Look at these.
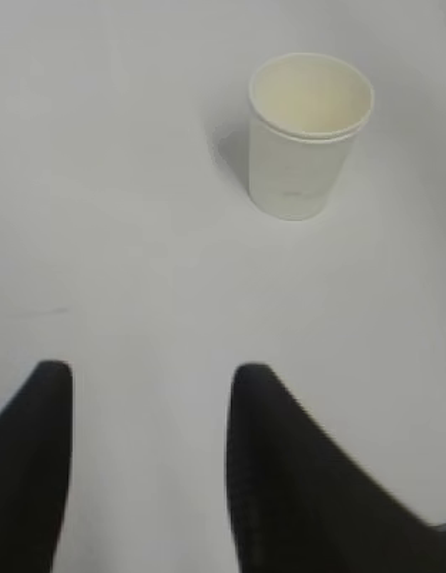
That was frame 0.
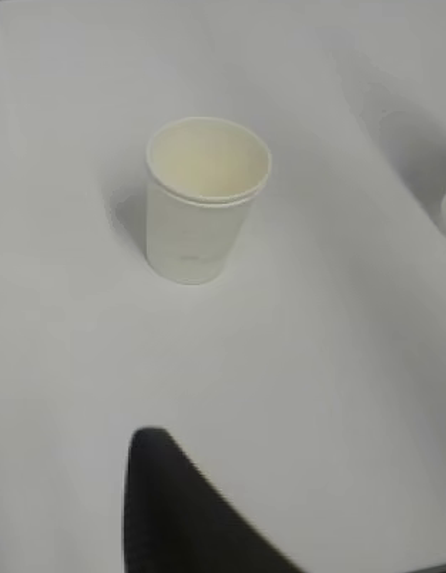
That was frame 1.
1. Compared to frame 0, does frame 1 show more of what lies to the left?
no
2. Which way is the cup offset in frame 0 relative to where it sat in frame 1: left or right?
right
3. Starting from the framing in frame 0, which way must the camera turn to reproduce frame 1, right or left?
right
